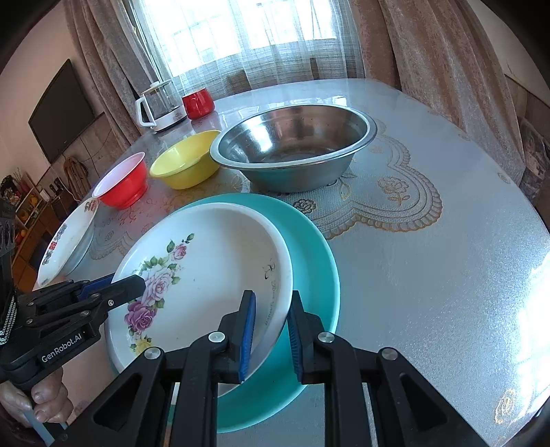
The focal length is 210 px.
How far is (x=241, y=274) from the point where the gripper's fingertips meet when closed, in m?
0.031

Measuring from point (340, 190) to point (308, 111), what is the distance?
115mm

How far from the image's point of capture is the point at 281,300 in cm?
10.4

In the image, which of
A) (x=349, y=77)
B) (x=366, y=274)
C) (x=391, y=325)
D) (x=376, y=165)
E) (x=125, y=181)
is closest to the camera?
(x=391, y=325)

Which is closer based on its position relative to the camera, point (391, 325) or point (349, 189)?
point (391, 325)

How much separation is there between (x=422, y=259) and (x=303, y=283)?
9.5 centimetres

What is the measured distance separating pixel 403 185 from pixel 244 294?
0.186 m

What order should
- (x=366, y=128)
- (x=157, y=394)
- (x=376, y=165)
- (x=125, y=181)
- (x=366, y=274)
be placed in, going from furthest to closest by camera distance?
(x=125, y=181) > (x=376, y=165) > (x=366, y=128) > (x=366, y=274) > (x=157, y=394)

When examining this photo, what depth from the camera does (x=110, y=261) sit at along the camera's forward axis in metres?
0.213

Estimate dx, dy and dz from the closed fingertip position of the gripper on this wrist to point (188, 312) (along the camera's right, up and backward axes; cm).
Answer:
(-6.3, -1.7, -1.4)

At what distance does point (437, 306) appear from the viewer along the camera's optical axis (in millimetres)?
105

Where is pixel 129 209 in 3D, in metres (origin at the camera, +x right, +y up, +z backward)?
(-0.225, 0.049, -0.280)

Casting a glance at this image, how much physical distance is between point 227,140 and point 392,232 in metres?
0.199

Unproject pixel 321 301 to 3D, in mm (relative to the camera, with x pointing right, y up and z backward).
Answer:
(31, -37, -121)

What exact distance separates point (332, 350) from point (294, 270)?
0.080 m

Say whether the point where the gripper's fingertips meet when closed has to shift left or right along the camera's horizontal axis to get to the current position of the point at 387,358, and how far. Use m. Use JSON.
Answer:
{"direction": "right", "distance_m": 0.042}

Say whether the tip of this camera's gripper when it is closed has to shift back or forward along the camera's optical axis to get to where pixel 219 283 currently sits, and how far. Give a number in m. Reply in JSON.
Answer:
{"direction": "forward", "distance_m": 0.022}

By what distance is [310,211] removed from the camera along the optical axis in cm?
18.5

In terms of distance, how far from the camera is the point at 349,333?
0.115m

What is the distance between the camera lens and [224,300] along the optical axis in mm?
142

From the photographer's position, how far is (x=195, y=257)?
0.168m

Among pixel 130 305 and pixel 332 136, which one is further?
pixel 332 136

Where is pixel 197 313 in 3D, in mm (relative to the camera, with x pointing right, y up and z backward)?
(-54, -53, -141)

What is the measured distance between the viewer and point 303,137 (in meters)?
0.236

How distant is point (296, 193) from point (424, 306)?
0.152 metres

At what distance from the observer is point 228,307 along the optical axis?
0.453 feet

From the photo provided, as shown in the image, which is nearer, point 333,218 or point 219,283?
point 219,283
